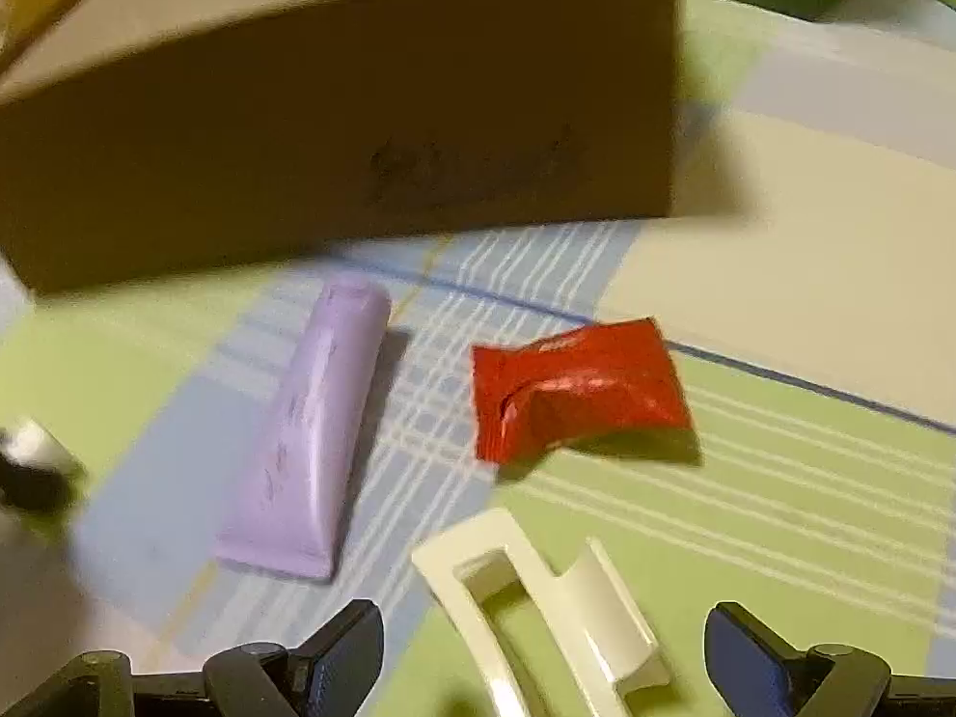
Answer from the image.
For someone standing behind the camera and looking the same way, is the open brown cardboard box located at (314, 160) to their left or right?

left

Measuring sideways from the purple tube located at (314, 431), which edge of the frame, right or left, could a ruler reach only in the longest distance?

right

To place a cup beside the red snack packet located at (580, 398) on the side away from the purple tube located at (314, 431), should it go right or left of the red snack packet located at (580, 398) in the image?

right

